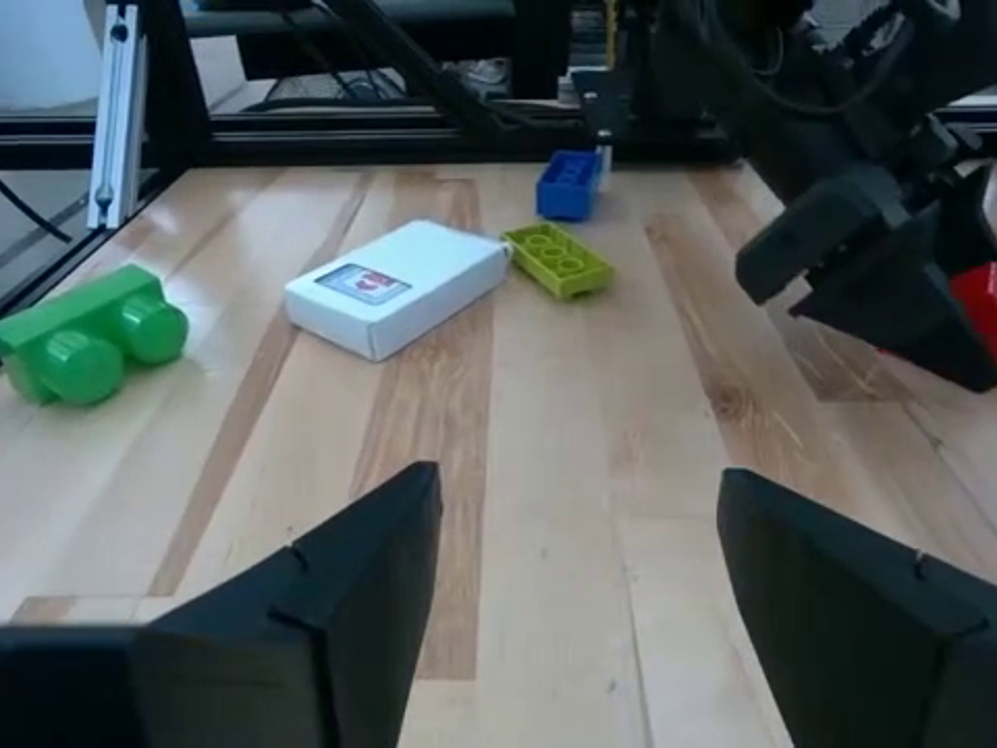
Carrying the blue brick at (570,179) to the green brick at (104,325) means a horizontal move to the left in the frame.
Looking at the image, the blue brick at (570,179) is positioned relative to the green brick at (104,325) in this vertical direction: up.
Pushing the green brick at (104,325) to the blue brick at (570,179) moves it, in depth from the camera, farther
